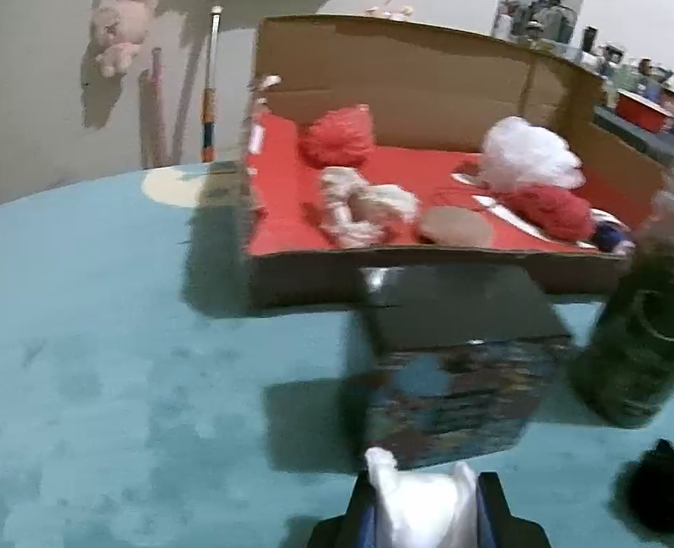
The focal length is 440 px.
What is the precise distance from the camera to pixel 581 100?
421 millimetres

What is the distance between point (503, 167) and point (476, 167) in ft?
0.236

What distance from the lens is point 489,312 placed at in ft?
0.427

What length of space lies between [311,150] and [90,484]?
308mm

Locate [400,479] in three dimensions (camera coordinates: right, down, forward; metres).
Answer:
(0.015, 0.052, 0.101)

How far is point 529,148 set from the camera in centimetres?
35.2

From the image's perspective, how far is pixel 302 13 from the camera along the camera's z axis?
1.102 m

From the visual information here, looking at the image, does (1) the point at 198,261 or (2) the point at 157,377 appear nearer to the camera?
(2) the point at 157,377

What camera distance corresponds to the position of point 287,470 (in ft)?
0.493

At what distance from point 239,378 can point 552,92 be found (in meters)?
0.449

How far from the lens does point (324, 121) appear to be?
36.8 centimetres

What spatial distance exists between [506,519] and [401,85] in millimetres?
414

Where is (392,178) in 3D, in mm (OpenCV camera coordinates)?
(46, -85, 377)

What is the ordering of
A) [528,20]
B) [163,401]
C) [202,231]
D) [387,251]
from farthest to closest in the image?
[528,20], [202,231], [387,251], [163,401]

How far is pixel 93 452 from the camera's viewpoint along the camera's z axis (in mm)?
151

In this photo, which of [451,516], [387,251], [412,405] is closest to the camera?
[451,516]

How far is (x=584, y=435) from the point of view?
0.543ft

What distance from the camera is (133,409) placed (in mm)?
171

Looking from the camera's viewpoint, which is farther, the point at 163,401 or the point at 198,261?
the point at 198,261

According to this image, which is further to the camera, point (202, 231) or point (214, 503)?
point (202, 231)

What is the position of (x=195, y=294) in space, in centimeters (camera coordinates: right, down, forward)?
(-8.0, 0.8, 23.6)

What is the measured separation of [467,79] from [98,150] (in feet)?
4.038

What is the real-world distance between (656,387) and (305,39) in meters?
0.394
